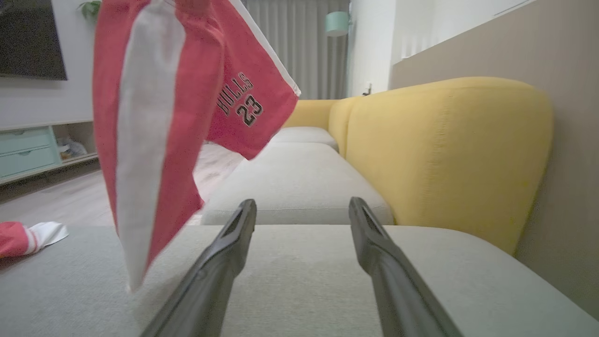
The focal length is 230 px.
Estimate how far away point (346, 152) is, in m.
1.682
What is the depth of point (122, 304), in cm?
26.4
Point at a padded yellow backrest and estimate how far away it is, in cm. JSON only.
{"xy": [450, 137], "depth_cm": 51.9}
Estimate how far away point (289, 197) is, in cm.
67.4
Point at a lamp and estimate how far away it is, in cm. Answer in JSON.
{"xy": [338, 18], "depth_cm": 266.5}
